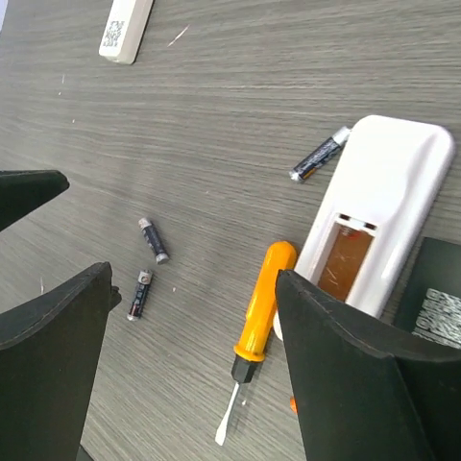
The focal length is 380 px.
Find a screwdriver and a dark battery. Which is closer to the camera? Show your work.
Screwdriver: at (281, 254), depth ≈ 22.1 cm
Dark battery: at (145, 278), depth ≈ 29.8 cm
Compare the depths: 22.1 < 29.8
Closer: screwdriver
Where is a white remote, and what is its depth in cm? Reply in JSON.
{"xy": [128, 16], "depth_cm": 33.6}
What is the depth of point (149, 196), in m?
0.32
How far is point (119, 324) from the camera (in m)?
0.32
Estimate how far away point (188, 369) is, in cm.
27.0
